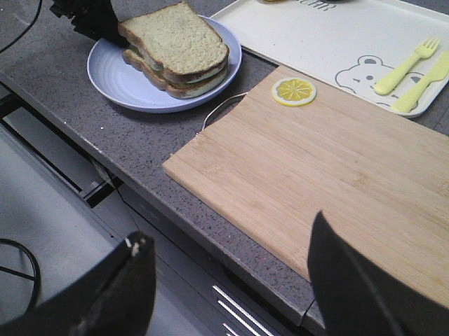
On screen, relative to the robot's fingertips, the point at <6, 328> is lower.
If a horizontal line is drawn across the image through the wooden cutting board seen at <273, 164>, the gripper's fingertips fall below it.
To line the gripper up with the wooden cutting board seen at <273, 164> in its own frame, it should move 5.4 cm right and 7.1 cm down.
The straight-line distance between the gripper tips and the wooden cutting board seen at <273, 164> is 28.1 cm.
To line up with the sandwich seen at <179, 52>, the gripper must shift left.
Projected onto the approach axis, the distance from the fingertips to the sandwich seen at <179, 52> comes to 39.8 cm.
